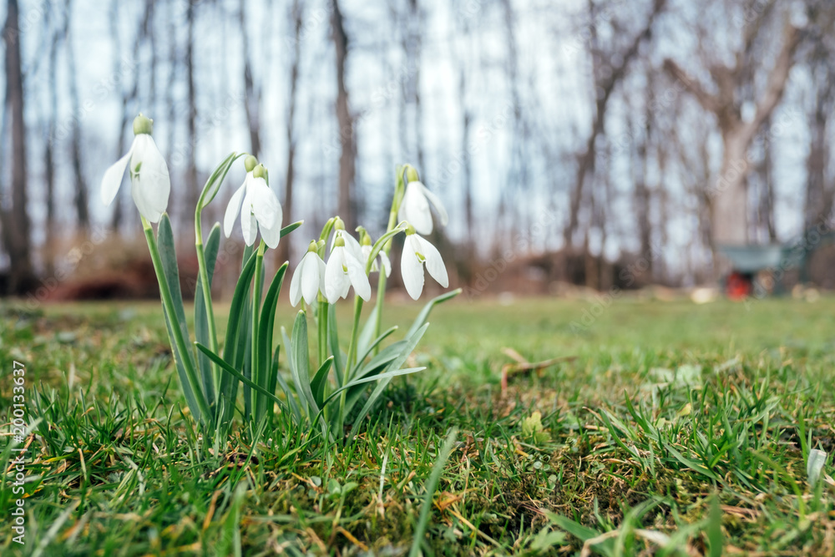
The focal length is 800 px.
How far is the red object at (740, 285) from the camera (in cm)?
621.7
